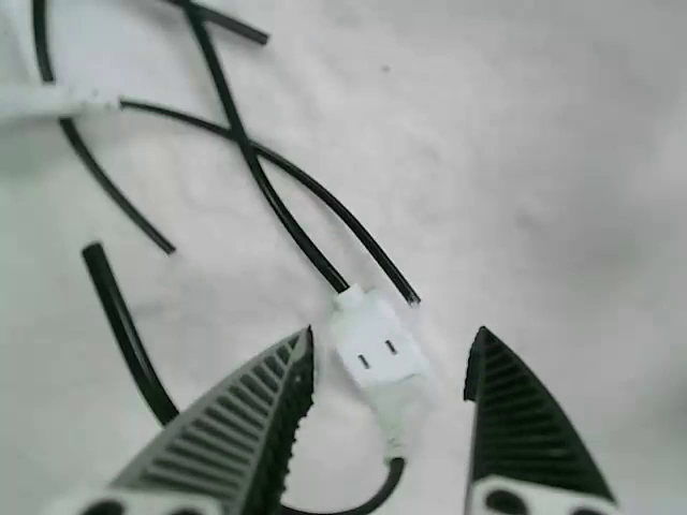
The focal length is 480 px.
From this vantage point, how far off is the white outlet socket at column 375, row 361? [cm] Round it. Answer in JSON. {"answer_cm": 19}
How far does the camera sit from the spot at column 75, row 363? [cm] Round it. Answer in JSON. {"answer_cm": 22}
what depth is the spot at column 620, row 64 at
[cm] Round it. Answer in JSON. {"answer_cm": 17}
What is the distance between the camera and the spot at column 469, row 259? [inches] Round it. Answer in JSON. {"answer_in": 8}
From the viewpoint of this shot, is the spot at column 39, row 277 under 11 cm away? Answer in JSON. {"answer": false}
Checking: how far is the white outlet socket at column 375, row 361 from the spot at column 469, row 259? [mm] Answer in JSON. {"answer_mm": 56}
